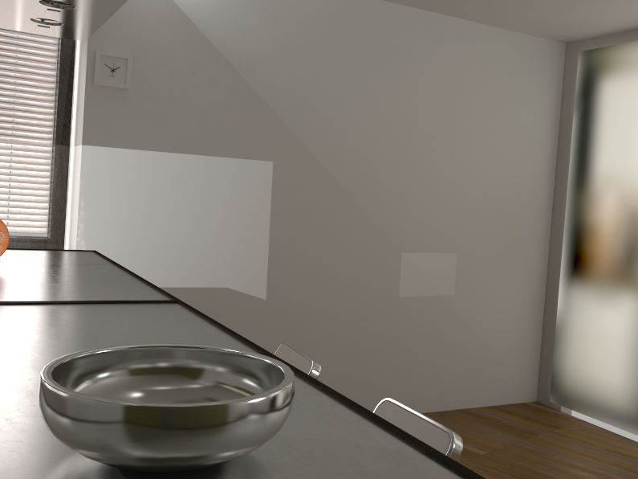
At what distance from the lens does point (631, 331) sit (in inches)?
184

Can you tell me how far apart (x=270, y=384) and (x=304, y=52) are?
3.61 meters

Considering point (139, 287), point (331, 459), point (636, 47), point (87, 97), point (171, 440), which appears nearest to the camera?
point (171, 440)

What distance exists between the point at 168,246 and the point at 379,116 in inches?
62.8

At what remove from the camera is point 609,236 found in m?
4.85

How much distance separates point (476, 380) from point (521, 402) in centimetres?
50

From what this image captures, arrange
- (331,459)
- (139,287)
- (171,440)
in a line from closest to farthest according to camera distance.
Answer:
(171,440)
(331,459)
(139,287)

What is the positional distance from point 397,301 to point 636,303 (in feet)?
5.20

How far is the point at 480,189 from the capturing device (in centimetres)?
504

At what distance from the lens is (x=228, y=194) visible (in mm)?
4212

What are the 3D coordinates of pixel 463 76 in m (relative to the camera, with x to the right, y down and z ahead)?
(1.01, -1.13, 4.89)

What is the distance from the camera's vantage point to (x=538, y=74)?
5198 millimetres

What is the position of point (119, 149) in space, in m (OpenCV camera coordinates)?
(-1.08, -0.49, 3.92)

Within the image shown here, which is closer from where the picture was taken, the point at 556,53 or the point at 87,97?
the point at 87,97

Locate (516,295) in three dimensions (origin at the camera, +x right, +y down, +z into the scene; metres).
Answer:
(1.48, 0.42, 5.28)

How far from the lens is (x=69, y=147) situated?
406cm

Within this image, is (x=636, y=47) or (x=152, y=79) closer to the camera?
(x=152, y=79)

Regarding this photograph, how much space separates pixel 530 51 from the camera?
203 inches

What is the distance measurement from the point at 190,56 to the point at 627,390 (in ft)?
11.5

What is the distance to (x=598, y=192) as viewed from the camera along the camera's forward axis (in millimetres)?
4949

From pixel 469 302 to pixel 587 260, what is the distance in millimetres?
900

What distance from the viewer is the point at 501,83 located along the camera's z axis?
5.05 metres

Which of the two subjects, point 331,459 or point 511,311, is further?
point 511,311
